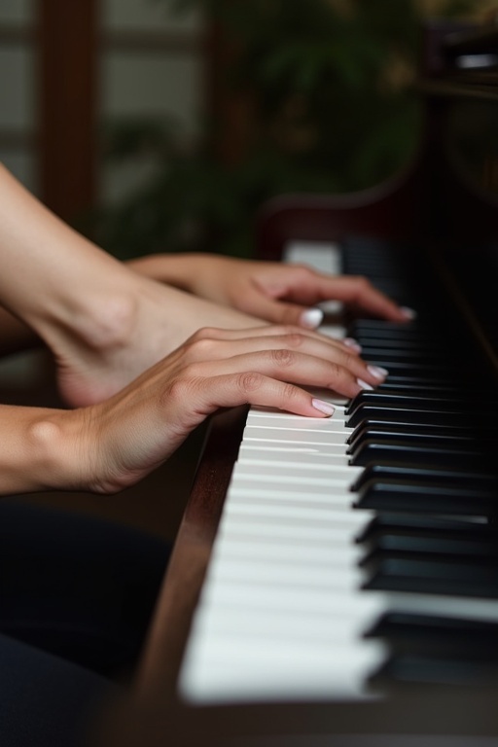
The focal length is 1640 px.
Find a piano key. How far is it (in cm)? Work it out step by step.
Pixel: (419, 453)
Opposite edges: (353, 452), (491, 456)
Size in the image = √((491 − 353)² + (456 − 452)²) = 138 px
Actual size ≈ 7.2 cm
Distance = focal length × actual size / size in the image = 1640 × 7.2 / 138 = 85.6 cm
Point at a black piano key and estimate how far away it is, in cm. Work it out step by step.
Pixel: (417, 415)
Opposite edges: (351, 415), (493, 417)
Size in the image = √((493 − 351)² + (417 − 415)²) = 142 px
Actual size ≈ 7.9 cm
Distance = focal length × actual size / size in the image = 1640 × 7.9 / 142 = 91.2 cm
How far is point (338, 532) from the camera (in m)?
0.75
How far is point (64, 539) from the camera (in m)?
1.09
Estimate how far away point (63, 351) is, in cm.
114.6
